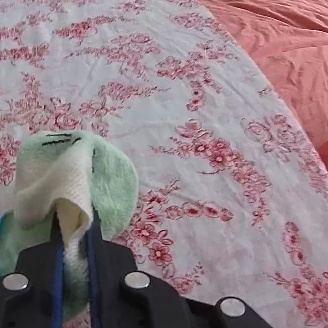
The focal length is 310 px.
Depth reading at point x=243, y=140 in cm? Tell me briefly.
Point x=243, y=140 lies at roughly 18.4 centimetres from the camera.

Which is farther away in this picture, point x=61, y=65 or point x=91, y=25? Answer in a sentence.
Comparing how far point x=61, y=65 and point x=91, y=25 are from the camera, the farther is point x=91, y=25.

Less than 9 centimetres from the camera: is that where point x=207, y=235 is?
No.

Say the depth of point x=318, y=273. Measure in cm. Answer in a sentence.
As far as I can tell, point x=318, y=273 is 13.7 centimetres from the camera.

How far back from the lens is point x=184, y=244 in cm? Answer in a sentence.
In this image, the depth of point x=184, y=244 is roughly 14.2 centimetres.

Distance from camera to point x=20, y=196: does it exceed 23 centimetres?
No.

